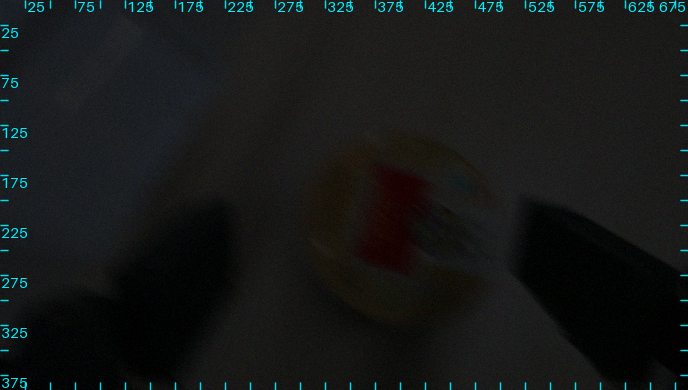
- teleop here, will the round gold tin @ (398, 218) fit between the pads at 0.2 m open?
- yes
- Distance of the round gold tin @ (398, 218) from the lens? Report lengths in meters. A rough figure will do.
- 0.12 m
